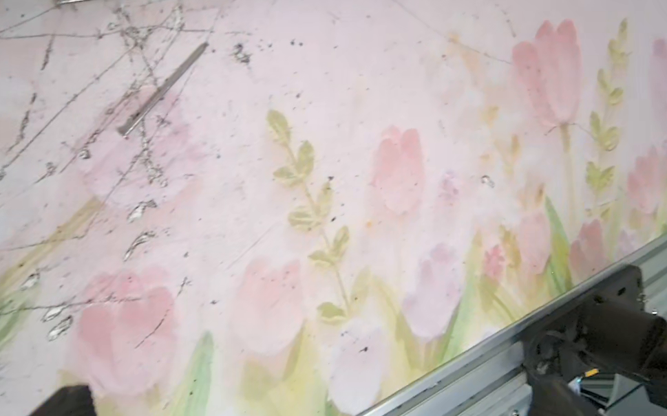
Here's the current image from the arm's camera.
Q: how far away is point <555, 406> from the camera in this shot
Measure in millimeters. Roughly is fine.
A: Approximately 97 mm.
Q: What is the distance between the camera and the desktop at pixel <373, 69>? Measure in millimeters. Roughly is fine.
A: Approximately 348 mm.
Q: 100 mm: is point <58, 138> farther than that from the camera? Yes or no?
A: Yes.
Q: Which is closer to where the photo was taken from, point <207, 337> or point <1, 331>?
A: Point <1, 331>.
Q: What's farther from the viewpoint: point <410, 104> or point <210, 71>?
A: Point <410, 104>.
